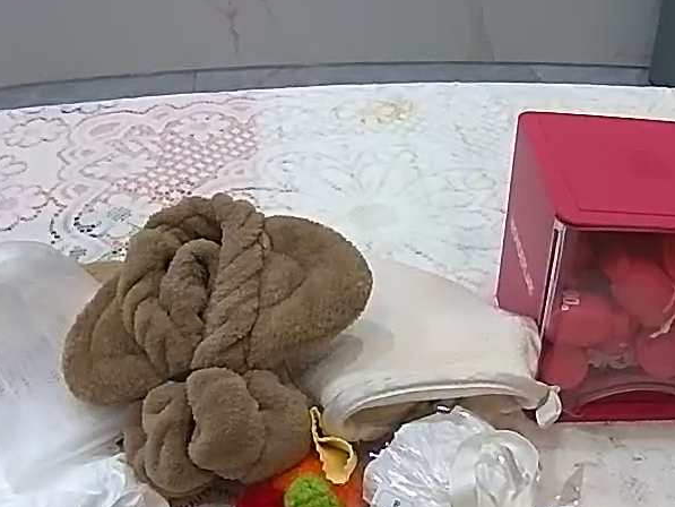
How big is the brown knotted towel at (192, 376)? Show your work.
Physical size ≈ 12.5 cm
Edges: (150, 484), (259, 211)
Size in pixels = sqrt((259 - 150)^2 + (484 - 211)^2) = 294 px
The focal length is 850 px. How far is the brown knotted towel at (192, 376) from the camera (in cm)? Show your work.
Depth = focal length * physical size / size in pixels = 850 * 12.5 / 294 = 36.1 cm
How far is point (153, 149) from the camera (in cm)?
63.4
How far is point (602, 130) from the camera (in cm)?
42.3
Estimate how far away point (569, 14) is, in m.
1.845
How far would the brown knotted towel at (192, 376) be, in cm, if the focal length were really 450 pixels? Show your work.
Depth = focal length * physical size / size in pixels = 450 * 12.5 / 294 = 19.1 cm
